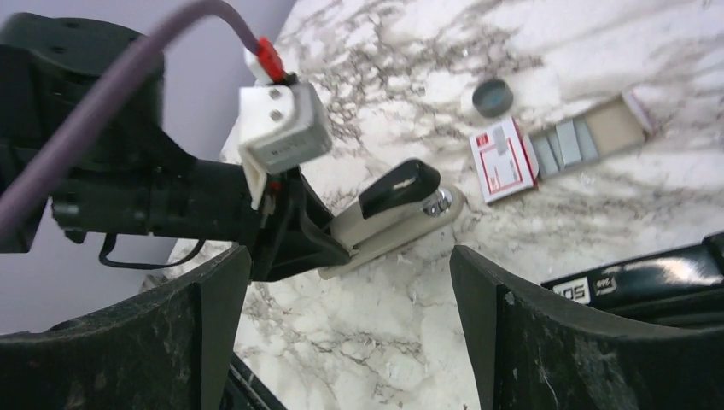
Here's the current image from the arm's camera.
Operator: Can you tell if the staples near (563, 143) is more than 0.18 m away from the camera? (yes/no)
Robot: yes
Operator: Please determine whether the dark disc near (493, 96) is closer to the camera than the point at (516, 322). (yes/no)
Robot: no
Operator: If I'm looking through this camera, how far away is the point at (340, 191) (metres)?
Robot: roughly 0.43 m
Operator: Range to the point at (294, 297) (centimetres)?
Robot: roughly 41 cm
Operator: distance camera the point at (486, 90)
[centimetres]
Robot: roughly 33 cm
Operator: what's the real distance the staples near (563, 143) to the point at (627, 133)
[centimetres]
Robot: roughly 4 cm
